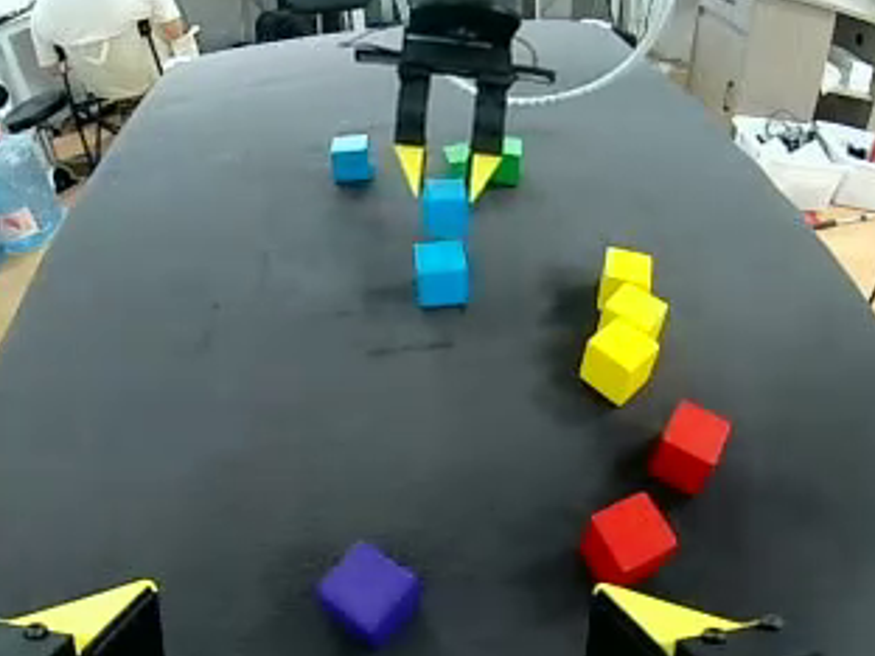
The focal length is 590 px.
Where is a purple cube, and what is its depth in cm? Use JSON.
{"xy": [365, 590], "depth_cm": 22.8}
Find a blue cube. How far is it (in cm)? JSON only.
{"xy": [441, 264], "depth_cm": 35.5}
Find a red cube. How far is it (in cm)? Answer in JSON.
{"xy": [629, 539], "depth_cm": 22.7}
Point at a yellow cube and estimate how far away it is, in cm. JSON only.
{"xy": [621, 357], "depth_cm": 29.3}
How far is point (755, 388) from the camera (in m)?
0.304
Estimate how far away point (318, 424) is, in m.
0.322
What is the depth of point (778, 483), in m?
0.262
